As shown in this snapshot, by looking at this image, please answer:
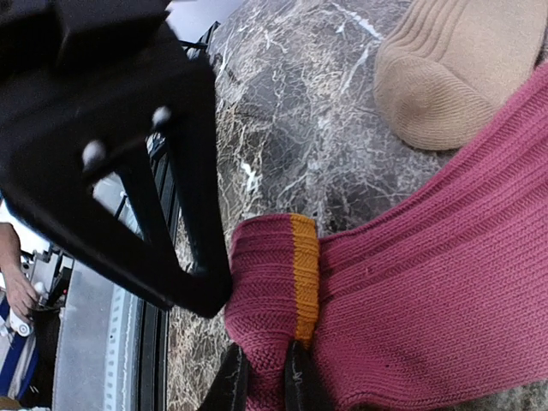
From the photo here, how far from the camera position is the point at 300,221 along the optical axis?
0.10m

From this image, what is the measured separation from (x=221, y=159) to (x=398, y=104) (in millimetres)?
136

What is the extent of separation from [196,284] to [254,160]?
0.10 m

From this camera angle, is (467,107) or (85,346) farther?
(85,346)

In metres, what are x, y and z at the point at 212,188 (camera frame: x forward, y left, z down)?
(0.088, 0.016, -0.005)

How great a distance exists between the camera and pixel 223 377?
69 mm

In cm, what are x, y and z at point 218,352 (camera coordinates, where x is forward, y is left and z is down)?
(13.5, 2.4, 7.4)

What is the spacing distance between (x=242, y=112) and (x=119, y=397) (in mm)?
256

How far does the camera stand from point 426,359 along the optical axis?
2.56 inches

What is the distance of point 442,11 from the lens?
0.342 ft

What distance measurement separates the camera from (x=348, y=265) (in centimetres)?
9.6

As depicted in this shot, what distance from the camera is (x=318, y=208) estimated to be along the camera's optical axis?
124 millimetres

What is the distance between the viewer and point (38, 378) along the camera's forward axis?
602 mm

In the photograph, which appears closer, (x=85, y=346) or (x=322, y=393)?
(x=322, y=393)

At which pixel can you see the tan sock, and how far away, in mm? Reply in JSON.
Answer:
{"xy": [454, 77], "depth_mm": 79}

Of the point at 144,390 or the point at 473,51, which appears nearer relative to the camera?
the point at 473,51

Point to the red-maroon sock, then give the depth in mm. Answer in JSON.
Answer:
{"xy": [428, 282], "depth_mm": 73}

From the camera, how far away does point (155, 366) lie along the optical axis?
17.3cm
